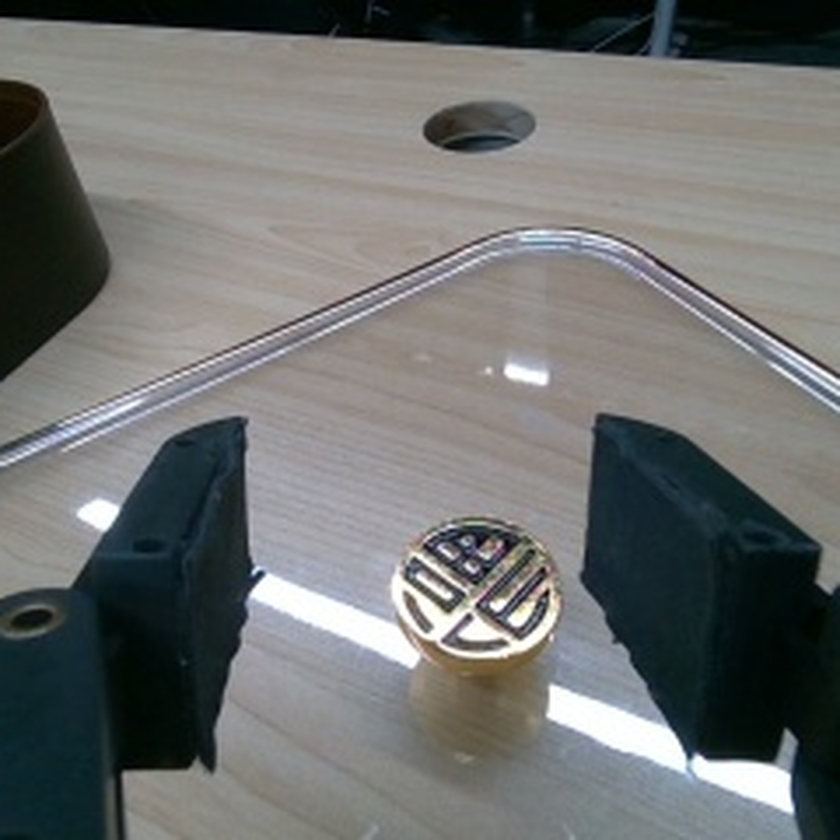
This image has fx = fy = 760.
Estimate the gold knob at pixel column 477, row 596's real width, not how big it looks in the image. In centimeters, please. Around 3.2 cm
